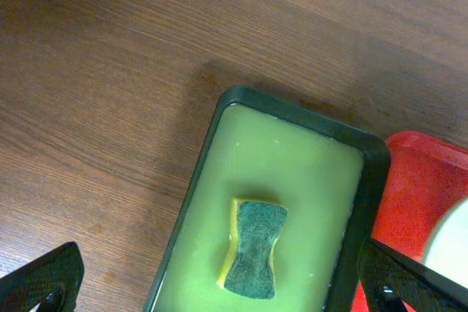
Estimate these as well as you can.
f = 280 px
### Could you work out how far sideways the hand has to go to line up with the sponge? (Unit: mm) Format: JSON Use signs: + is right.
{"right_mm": 35}

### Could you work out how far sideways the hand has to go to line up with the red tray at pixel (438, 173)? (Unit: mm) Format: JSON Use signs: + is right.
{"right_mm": 260}

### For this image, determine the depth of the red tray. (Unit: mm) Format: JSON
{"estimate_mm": 335}

